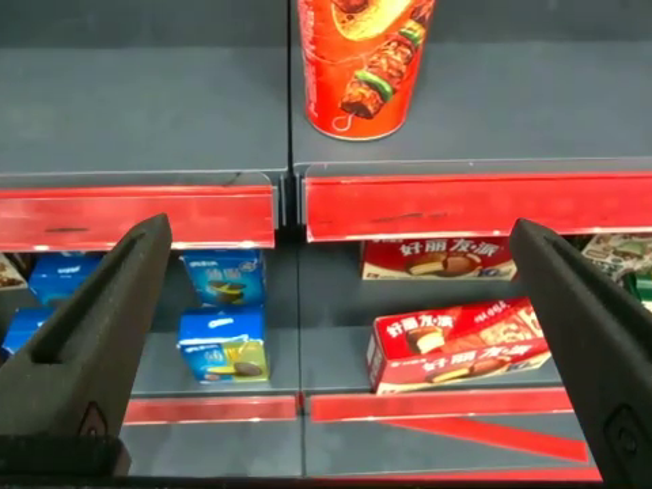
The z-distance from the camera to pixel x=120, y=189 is 25.1 centimeters.
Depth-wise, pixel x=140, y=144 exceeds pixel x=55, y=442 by 20.7 centimeters.
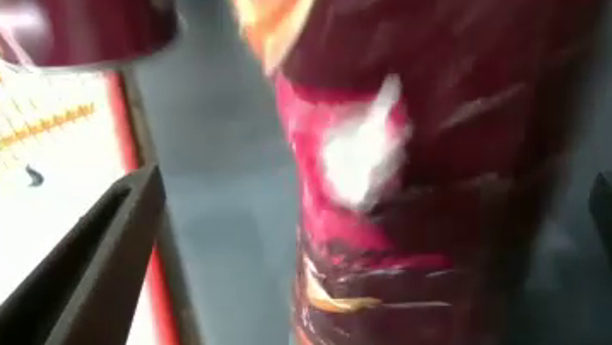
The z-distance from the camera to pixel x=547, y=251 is 21.0 centimeters.
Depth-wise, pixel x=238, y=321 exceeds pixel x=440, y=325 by 8.3 centimeters.
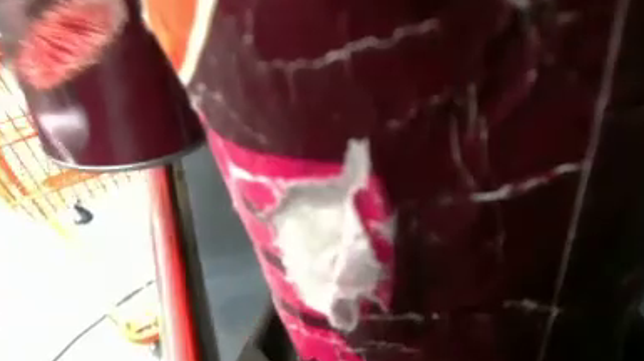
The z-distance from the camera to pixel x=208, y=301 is 24.0 centimeters.
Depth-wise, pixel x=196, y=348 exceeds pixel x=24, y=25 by 4.0 centimeters.
